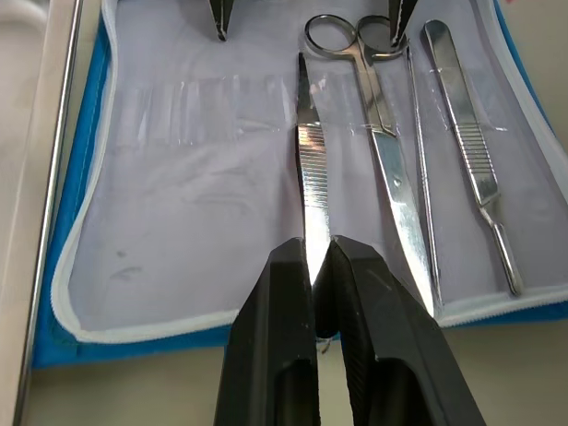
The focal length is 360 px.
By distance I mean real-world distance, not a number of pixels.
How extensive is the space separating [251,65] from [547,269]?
0.465ft

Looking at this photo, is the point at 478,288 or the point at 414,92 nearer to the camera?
the point at 478,288

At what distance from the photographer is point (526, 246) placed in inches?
5.05

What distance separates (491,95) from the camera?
15.2 cm

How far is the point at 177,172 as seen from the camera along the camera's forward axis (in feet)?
0.472

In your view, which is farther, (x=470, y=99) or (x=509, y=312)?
(x=470, y=99)

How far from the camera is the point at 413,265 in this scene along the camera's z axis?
0.127 m

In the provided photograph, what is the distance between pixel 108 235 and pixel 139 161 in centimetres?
3.2

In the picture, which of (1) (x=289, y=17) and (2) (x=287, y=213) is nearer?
(2) (x=287, y=213)

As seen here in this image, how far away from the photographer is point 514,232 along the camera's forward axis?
0.131 meters

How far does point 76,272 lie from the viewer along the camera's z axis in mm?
129

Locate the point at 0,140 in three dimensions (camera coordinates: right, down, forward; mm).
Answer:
(-129, -33, 163)

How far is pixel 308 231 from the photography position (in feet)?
0.349

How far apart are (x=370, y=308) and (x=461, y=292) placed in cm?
7.4

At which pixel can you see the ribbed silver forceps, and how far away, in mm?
(310,175), 129 mm

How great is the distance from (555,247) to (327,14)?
13.8cm

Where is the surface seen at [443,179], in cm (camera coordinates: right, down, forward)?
(6.2, -1.3, 13.9)

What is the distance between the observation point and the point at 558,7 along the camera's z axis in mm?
174
